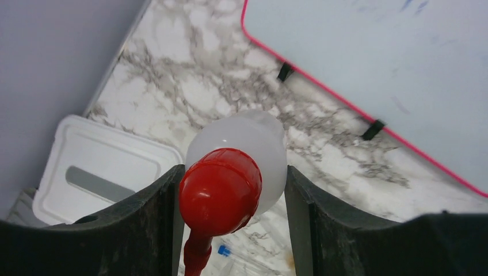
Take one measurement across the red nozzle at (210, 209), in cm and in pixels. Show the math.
Actual size ≈ 2.8 cm
Opposite edges: (181, 182), (234, 231)
Size in pixels = sqrt((234 - 181)^2 + (231 - 182)^2) = 72 px
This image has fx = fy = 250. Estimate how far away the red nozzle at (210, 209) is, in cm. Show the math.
Depth = focal length * actual size / size in pixels = 250 * 2.8 / 72 = 9.7 cm
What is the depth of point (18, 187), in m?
0.504
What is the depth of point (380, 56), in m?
0.293
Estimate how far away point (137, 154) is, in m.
0.444
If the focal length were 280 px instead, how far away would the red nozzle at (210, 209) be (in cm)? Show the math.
Depth = focal length * actual size / size in pixels = 280 * 2.8 / 72 = 10.9 cm
